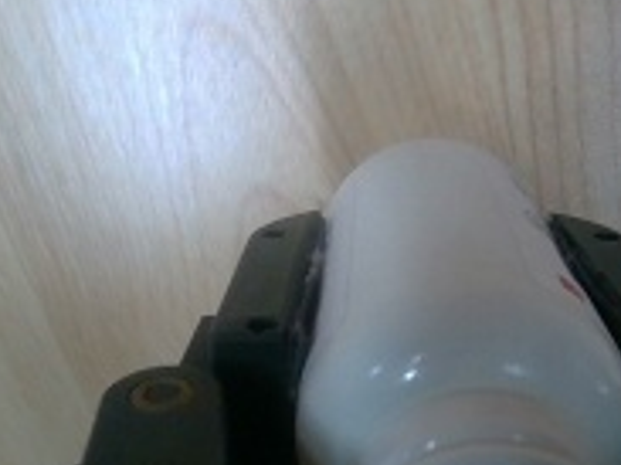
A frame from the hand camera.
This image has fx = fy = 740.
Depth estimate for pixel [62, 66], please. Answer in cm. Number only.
12.4
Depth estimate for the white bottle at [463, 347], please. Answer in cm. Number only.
6.7
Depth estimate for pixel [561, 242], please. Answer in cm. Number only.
9.7
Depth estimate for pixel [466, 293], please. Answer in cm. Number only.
7.1
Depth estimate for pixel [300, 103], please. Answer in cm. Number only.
12.4
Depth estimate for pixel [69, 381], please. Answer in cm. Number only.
14.8
